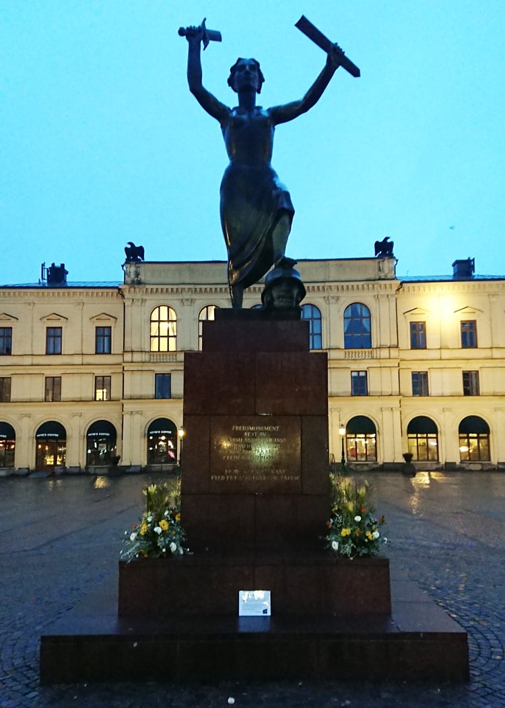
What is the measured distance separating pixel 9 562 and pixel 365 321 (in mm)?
32713

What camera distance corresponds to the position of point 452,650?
4.93 meters

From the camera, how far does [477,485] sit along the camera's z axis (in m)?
27.1

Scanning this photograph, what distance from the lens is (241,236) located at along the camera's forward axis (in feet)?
23.5

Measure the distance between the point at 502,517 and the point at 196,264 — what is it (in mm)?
28841

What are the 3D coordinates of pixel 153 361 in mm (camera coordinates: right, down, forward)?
(-7072, 555, 39406)

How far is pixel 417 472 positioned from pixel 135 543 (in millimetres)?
33564

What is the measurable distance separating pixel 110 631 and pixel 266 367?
3.08m

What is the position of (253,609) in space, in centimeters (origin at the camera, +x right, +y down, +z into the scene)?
(1, 252, 542)

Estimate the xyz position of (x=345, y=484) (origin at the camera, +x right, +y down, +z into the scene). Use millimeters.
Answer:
(1064, 1487, 6273)

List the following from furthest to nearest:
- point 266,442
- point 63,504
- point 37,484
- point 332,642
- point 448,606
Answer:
1. point 37,484
2. point 63,504
3. point 448,606
4. point 266,442
5. point 332,642

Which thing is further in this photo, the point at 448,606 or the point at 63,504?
the point at 63,504

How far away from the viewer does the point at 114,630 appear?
5.09 m

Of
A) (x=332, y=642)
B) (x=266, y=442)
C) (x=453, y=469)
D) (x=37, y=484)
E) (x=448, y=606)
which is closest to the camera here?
(x=332, y=642)

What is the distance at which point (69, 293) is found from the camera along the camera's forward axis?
4056 centimetres

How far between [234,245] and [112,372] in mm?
34802

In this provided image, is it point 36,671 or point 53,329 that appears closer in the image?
point 36,671

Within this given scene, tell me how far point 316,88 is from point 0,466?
127 feet

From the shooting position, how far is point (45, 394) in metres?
40.0

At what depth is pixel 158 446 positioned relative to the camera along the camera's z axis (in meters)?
38.9

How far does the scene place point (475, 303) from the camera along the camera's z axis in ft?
131

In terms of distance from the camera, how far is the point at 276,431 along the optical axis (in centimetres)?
613

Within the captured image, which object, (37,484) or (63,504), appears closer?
(63,504)
